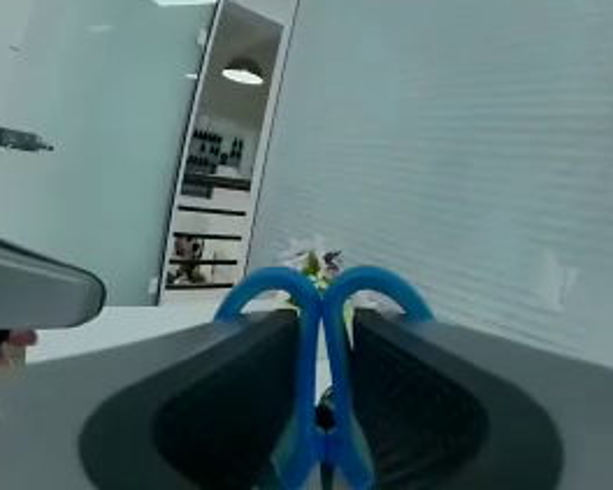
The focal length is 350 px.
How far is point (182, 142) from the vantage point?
76.62 inches

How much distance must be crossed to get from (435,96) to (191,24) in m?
1.693

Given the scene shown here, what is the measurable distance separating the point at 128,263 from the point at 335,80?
159.9 centimetres

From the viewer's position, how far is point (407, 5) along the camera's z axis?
700mm

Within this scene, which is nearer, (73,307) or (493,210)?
(73,307)

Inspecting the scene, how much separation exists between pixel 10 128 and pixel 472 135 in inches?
69.27

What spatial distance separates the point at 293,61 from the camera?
1.066 m

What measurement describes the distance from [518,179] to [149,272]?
2007mm

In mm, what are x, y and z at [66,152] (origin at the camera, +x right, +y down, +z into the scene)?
(-1149, -373, 1464)

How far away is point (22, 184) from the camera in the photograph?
135.9 centimetres

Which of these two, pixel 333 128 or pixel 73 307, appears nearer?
pixel 73 307

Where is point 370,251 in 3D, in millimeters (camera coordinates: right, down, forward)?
(147, 19, 825)

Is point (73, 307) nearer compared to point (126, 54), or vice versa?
point (73, 307)

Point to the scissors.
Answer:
(321,409)

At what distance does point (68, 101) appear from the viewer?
1.383 metres

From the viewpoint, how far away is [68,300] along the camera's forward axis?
0.152m

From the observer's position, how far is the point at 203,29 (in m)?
1.767

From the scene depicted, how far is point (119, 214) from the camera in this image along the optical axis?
1795 mm
